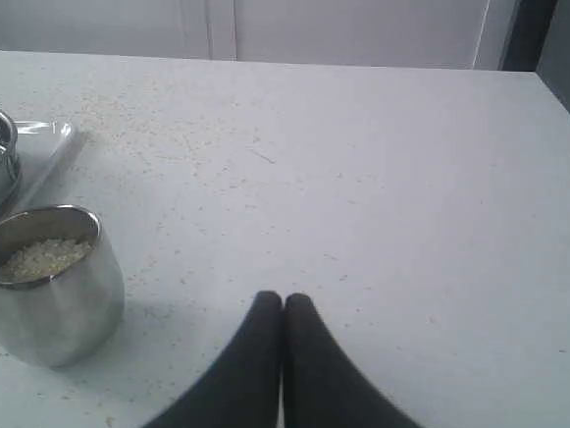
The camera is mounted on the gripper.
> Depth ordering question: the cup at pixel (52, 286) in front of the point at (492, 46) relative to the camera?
Yes
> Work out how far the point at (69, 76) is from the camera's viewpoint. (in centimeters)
69.4 centimeters
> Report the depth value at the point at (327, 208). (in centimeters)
44.2 centimeters
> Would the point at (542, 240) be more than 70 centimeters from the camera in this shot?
No
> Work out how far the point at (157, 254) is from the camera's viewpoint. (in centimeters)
39.1 centimeters
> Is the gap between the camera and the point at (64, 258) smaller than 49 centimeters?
Yes
